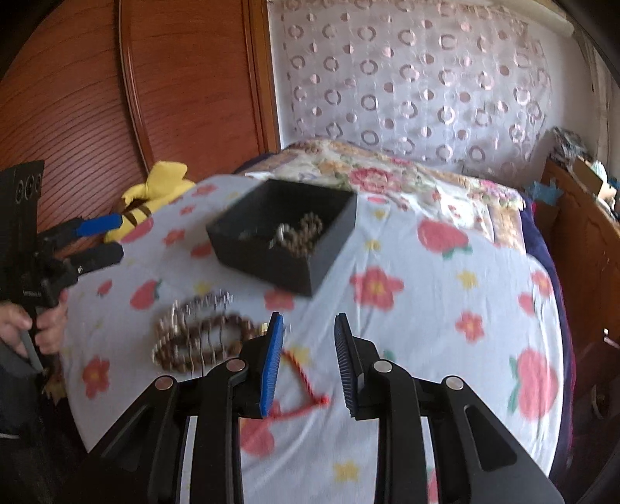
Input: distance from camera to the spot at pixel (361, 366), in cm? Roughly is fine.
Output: Its depth is about 8 centimeters.
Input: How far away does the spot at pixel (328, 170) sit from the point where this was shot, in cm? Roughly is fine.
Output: It's about 109 centimeters away.
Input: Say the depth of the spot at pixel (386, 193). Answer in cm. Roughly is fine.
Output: Maybe 92 centimeters.
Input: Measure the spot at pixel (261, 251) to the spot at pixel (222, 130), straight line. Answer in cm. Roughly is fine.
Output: Roughly 107 centimeters.
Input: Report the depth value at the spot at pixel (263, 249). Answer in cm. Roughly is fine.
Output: 21 centimeters or so.
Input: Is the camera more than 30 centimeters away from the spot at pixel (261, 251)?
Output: no
